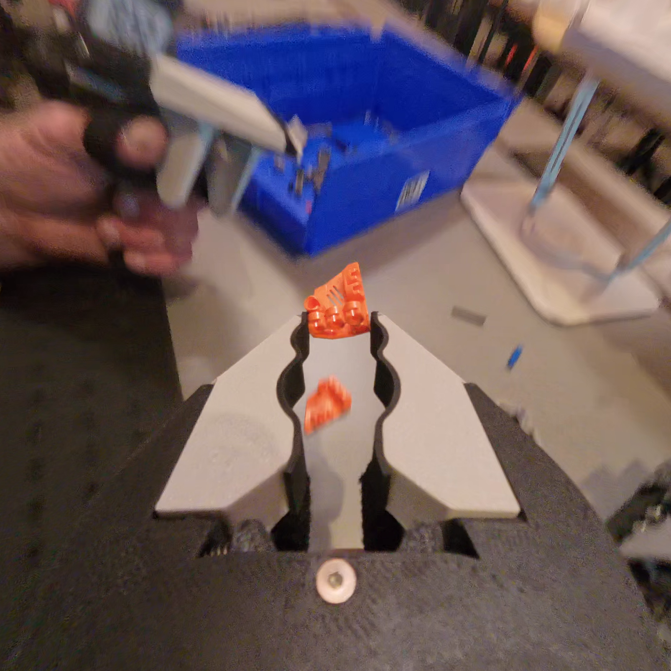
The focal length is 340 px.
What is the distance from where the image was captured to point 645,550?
0.16 metres

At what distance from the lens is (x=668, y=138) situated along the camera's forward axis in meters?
2.43

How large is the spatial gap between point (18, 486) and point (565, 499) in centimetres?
23.9

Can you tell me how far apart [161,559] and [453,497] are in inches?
2.07

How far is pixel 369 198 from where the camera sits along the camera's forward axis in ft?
1.03

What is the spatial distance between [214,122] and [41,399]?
18.3 cm

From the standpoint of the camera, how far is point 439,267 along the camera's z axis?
1.149ft

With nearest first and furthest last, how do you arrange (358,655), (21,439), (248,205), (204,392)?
(358,655) → (204,392) → (21,439) → (248,205)

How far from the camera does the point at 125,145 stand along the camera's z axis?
0.562ft

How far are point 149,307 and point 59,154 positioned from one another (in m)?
0.10

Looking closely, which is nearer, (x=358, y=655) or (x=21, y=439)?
(x=358, y=655)

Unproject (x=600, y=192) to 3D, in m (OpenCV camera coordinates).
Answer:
(0.388, -0.208, 0.496)

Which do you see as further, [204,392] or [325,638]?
[204,392]

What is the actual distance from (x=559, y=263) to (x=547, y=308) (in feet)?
0.26

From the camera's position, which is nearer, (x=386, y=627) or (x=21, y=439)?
(x=386, y=627)

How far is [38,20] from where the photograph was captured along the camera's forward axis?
2.03 m

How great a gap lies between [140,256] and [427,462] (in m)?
0.23

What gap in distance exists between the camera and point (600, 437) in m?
0.27

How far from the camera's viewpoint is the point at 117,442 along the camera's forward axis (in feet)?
0.63

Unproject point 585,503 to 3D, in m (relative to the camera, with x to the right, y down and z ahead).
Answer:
(0.048, 0.032, 0.063)

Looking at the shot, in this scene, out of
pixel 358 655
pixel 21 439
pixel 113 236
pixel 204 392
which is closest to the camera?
pixel 358 655

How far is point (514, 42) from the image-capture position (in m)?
1.90

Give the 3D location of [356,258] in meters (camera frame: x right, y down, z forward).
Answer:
(0.021, -0.076, 0.339)
